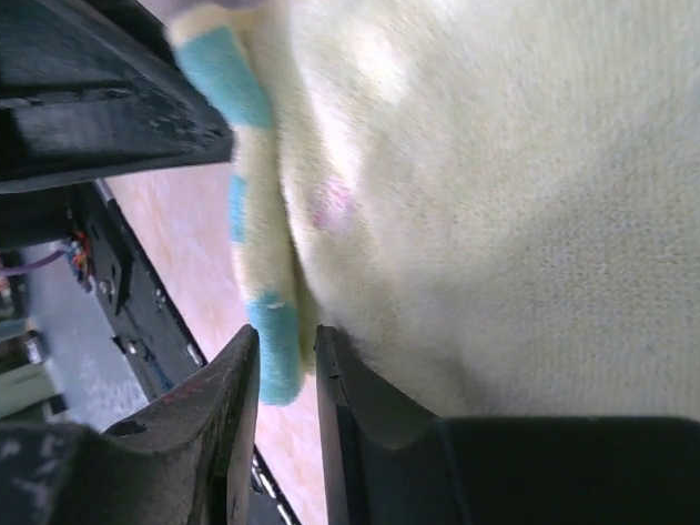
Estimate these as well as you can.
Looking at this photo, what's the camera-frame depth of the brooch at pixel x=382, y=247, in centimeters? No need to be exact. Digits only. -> can't see any brooch
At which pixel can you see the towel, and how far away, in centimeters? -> x=520, y=198, 11 cm
